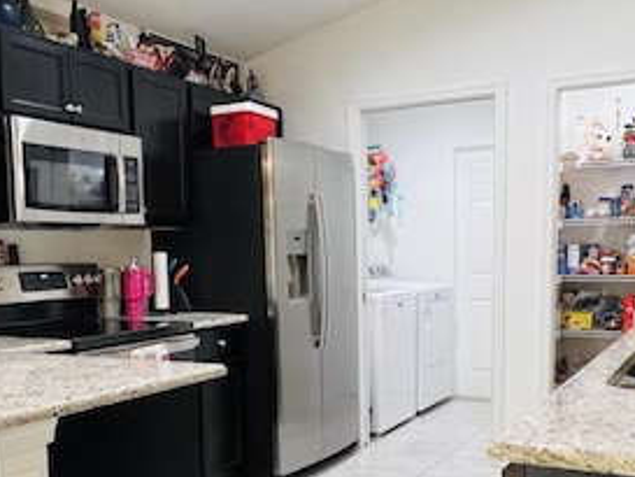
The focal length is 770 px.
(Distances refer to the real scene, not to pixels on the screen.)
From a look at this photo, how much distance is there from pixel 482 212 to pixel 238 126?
2710mm

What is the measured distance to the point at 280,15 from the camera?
4.41 metres

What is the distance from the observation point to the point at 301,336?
13.2ft

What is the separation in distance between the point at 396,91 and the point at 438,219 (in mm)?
2083

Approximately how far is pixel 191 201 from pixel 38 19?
44.0 inches

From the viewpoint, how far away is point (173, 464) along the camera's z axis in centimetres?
197

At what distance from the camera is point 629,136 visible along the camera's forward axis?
17.2 ft

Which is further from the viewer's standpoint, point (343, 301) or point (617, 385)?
point (343, 301)

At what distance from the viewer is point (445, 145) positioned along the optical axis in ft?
20.7

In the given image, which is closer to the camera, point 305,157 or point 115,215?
point 115,215

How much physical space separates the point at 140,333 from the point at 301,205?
4.05 ft

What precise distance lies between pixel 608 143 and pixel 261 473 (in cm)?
326

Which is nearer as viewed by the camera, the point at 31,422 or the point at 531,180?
the point at 31,422

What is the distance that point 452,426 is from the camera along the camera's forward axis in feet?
17.2

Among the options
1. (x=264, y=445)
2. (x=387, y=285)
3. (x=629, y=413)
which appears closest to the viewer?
(x=629, y=413)

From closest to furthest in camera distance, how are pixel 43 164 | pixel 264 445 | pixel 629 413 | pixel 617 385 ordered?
pixel 629 413 < pixel 617 385 < pixel 43 164 < pixel 264 445

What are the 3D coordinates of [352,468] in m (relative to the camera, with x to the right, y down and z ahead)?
(0.19, 1.30, 4.23)

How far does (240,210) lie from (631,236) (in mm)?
2881

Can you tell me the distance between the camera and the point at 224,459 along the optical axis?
3.81m

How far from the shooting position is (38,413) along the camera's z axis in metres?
1.43

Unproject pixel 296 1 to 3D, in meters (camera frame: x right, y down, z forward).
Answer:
(-0.12, -1.24, 4.29)

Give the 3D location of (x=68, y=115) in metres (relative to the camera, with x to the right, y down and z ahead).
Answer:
(-1.02, -0.49, 3.20)

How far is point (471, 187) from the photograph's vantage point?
246 inches
